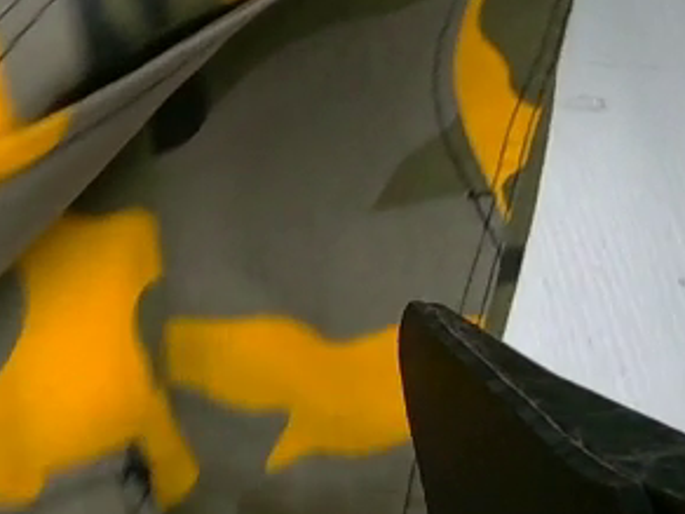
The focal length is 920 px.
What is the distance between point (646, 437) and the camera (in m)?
0.096

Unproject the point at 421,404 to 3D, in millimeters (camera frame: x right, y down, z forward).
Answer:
(11, 22, 144)

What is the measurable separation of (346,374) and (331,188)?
5.9cm

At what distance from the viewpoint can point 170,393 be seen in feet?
0.888

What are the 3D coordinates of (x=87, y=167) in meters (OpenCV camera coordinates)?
(-0.057, -0.020, 0.202)

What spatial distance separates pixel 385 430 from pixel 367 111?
102 millimetres

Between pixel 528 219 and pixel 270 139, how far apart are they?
0.305 ft

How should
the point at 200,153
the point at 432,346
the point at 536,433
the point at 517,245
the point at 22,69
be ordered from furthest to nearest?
the point at 517,245, the point at 200,153, the point at 22,69, the point at 432,346, the point at 536,433

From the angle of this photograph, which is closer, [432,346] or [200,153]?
[432,346]

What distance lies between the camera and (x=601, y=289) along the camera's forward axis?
1.062 feet

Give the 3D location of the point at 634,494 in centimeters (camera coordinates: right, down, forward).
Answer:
(2.3, 1.9, 7.9)

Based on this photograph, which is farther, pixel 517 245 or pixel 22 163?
pixel 517 245

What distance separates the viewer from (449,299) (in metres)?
0.306

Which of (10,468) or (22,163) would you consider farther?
(10,468)

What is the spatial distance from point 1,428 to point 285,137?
0.124 m

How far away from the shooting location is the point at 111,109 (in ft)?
0.611

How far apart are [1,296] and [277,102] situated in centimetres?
10.3

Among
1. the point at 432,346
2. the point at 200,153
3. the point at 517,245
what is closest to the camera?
the point at 432,346

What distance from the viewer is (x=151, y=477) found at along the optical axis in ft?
0.794

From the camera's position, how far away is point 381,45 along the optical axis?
0.975ft

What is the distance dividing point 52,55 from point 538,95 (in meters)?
0.199

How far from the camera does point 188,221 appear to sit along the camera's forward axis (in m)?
0.278

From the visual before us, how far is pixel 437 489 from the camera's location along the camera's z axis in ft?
0.444
